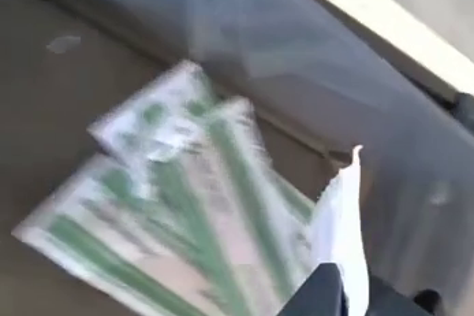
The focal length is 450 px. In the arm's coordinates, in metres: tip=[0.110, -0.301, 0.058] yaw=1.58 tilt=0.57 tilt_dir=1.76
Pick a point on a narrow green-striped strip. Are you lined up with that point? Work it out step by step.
Narrow green-striped strip: pixel (66, 230)
Where the gripper would land: (244, 220)
Gap right in the picture ≈ -0.056 m
Gap up in the picture ≈ 0.004 m
Picture right, in the arm's axes = (cos(yaw), sin(yaw)) = (cos(1.58), sin(1.58)) = (-0.009, 1.000)
Picture up, in the arm's axes = (-sin(yaw), cos(yaw)) = (-1.000, -0.009)
Move = gap right · picture right + gap up · picture up = -0.056 · (-0.009, 1.000) + 0.004 · (-1.000, -0.009) = (-0.003, -0.056) m
Goal = tip + move = (0.110, -0.301) + (-0.003, -0.056) = (0.107, -0.357) m
Distance to move = √((-0.003)² + (-0.056)²) = 0.056 m
Lined up (within 0.02 m)? 0.056 ≥ 0.02, so no
